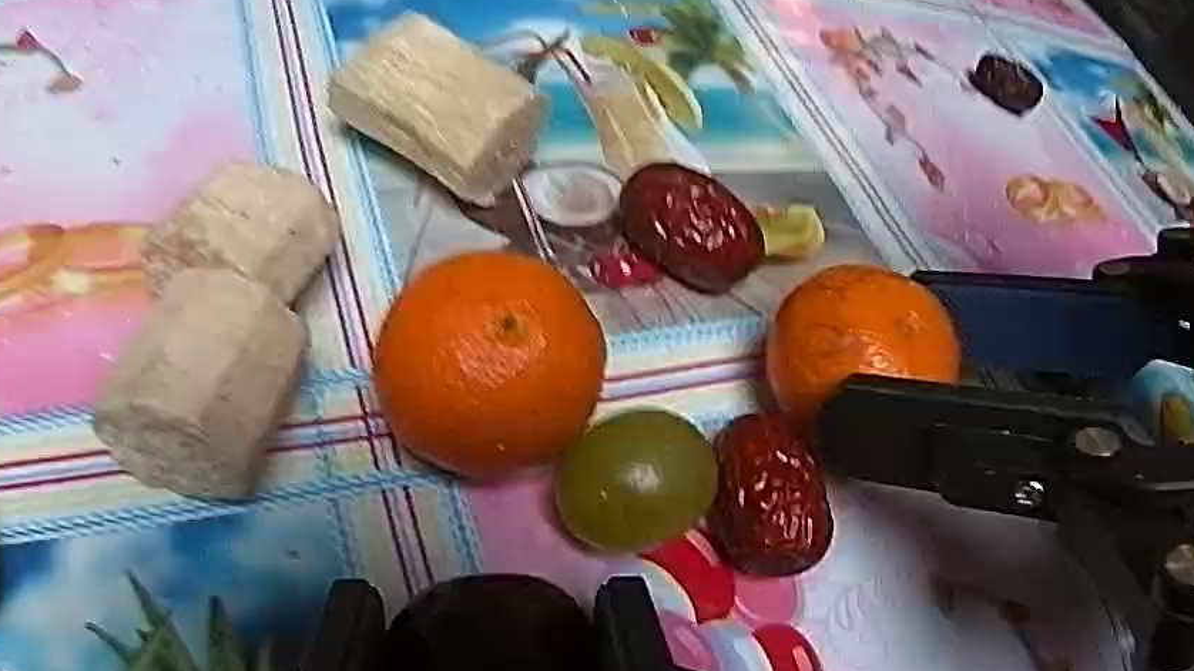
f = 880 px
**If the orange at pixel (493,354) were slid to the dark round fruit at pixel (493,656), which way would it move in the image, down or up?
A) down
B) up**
A

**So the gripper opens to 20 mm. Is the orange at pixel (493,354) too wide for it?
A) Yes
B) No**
A

